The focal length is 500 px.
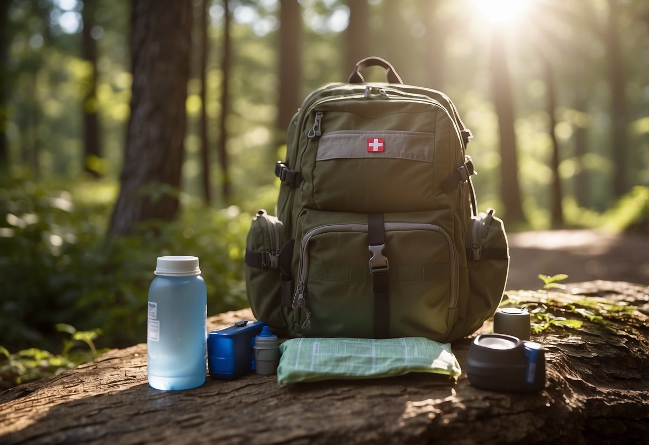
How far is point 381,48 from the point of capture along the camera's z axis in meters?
16.7

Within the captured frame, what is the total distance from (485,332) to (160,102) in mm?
3584

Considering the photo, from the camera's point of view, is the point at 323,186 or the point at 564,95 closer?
the point at 323,186

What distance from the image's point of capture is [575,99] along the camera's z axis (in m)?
23.3

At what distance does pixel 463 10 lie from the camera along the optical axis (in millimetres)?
12961

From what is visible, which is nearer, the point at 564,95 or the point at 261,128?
the point at 261,128

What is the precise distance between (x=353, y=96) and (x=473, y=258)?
98cm

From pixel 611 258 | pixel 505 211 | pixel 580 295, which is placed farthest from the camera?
pixel 505 211

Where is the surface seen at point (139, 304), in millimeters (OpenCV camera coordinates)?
(-1370, 608, 3664)

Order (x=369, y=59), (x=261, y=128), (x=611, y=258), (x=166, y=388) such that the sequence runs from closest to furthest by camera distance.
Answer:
(x=166, y=388), (x=369, y=59), (x=611, y=258), (x=261, y=128)

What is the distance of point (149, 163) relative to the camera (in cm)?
470

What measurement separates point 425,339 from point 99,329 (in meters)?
2.57

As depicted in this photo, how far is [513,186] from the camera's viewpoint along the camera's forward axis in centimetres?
1164

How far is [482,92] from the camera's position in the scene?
2094 cm

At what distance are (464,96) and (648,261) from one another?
39.8ft

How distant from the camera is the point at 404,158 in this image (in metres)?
2.27

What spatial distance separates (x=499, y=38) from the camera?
11406 mm

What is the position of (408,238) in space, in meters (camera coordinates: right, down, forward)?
(0.37, 0.07, 2.20)

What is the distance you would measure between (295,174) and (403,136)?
1.87 feet

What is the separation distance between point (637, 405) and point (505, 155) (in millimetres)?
10208

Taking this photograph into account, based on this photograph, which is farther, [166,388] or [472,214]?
[472,214]

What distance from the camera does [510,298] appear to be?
310 cm

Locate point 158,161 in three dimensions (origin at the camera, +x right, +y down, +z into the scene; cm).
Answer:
(-158, -58, 471)
